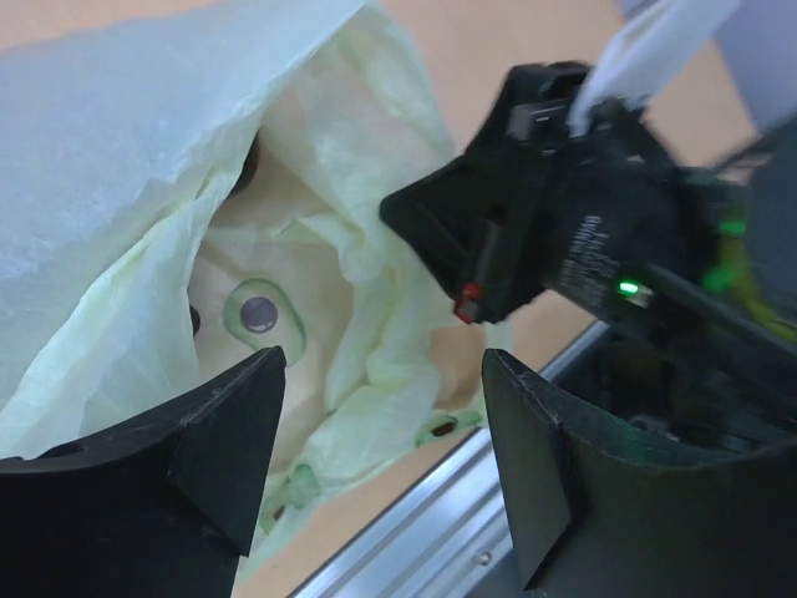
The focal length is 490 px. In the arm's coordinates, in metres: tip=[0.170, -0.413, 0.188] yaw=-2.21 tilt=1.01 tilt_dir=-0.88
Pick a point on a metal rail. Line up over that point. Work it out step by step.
Metal rail: pixel (411, 537)
Where the gripper would land: (297, 351)
Gap right in the picture ≈ 0.080 m
Gap up in the picture ≈ -0.129 m
Picture right, in the arm's axes = (cos(yaw), sin(yaw)) = (cos(-2.21), sin(-2.21)) = (-0.597, -0.803)
Picture up, in the arm's axes = (-sin(yaw), cos(yaw)) = (0.803, -0.597)
Move = gap right × picture right + gap up × picture up = 0.080 × (-0.597, -0.803) + (-0.129) × (0.803, -0.597) = (-0.151, 0.013) m
Goal = tip + move = (0.170, -0.413) + (-0.151, 0.013) = (0.019, -0.400) m
Distance to move = √((-0.151)² + 0.013²) = 0.152 m
Lined up already (within 0.02 m)? 0.152 ≥ 0.02, so no
